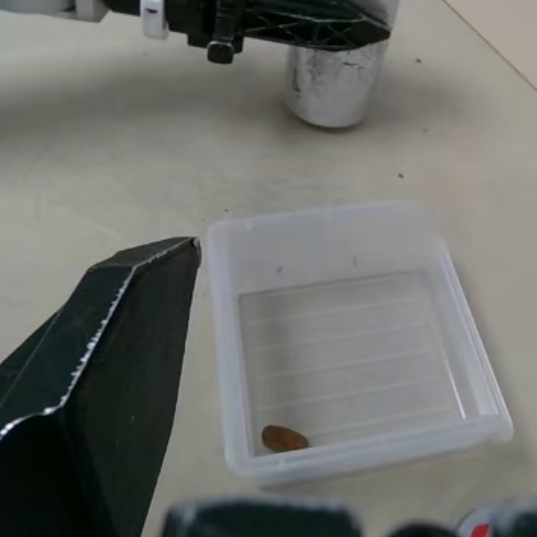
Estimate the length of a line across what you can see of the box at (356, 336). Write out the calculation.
Physical size ≈ 11.1 cm
Edge pixels: (218, 356), (473, 320)
Apparent size = sqrt((473 - 218)^2 + (356 - 320)^2) = 258 px
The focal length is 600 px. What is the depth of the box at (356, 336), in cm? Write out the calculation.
Depth = focal length * physical size / apparent size = 600 * 11.1 / 258 = 25.8 cm
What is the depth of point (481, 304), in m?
0.276
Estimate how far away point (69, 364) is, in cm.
6.2
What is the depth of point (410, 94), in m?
0.370
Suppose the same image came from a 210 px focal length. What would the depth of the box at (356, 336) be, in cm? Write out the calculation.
Depth = focal length * physical size / apparent size = 210 * 11.1 / 258 = 9.0 cm
